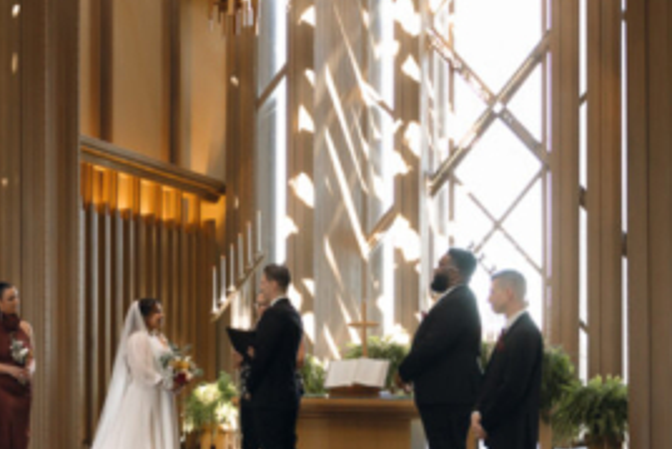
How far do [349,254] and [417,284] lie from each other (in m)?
0.98

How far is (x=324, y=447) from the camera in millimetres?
10832

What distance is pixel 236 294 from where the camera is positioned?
15.6m

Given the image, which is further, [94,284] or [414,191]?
[414,191]

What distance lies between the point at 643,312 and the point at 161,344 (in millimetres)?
3544

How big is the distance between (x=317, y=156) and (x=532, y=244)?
304 centimetres

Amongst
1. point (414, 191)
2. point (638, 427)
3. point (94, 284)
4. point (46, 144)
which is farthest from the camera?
point (414, 191)

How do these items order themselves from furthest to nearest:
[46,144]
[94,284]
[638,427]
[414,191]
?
[414,191] > [94,284] > [46,144] > [638,427]

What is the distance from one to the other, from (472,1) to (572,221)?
351 cm

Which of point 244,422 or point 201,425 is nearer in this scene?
point 244,422

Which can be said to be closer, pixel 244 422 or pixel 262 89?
pixel 244 422

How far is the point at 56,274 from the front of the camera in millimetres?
11352

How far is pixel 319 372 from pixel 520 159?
5.56 meters

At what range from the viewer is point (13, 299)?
889 centimetres

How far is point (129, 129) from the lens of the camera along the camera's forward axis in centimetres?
1499

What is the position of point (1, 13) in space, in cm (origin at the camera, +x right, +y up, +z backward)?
(-319, 202, -1101)

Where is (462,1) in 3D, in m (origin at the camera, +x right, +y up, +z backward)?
(1.69, 3.03, -16.49)

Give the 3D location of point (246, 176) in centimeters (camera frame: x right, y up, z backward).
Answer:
(-123, 66, -1633)

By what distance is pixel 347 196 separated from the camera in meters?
16.0

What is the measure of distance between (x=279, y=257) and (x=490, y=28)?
416 centimetres

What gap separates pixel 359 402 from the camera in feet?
34.6

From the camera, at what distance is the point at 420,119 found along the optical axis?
52.7 ft

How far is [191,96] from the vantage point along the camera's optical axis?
16.5m
